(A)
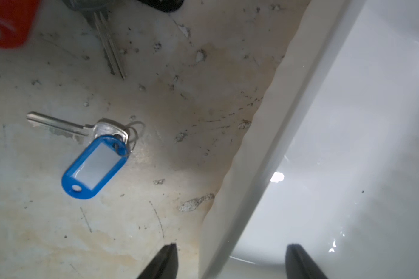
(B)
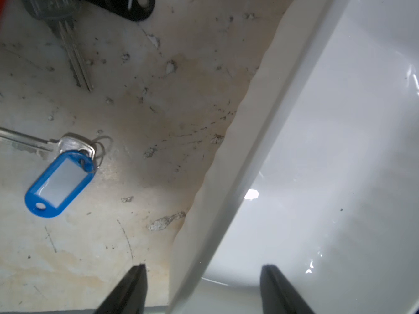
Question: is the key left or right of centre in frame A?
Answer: left

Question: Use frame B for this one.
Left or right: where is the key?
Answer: left

